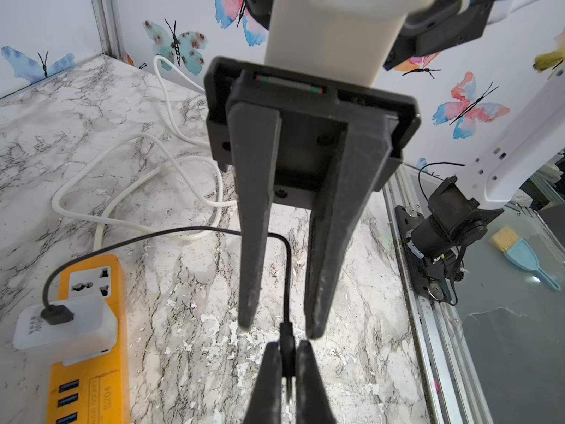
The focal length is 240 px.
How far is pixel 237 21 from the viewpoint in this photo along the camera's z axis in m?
0.52

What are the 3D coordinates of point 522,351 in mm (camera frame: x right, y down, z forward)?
(407, 221, 398)

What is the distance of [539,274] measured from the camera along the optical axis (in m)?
0.55

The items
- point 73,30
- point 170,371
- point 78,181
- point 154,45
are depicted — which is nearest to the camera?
point 170,371

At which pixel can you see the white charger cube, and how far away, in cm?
(86, 322), 17.8 cm

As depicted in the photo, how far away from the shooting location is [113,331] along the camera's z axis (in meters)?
0.21

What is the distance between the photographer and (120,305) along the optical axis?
23.7 cm

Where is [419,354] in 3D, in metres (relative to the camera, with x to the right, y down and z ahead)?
(0.197, 0.192, 0.338)

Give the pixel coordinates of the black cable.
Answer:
(164, 232)

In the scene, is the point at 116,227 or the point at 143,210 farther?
the point at 143,210

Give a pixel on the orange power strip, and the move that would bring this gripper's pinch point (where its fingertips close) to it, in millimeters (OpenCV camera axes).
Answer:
(93, 370), offset (-161, 75, 106)

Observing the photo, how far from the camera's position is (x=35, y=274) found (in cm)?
25.5

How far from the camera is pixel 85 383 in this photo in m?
0.19

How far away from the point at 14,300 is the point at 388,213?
0.58 meters

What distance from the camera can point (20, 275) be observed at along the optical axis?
249mm

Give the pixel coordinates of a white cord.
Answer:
[56, 200]

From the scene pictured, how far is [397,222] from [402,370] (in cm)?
27.2

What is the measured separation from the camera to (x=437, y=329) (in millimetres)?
370

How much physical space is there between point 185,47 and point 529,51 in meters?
0.72

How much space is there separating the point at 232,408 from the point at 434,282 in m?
0.37

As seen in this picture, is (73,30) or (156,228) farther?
(73,30)
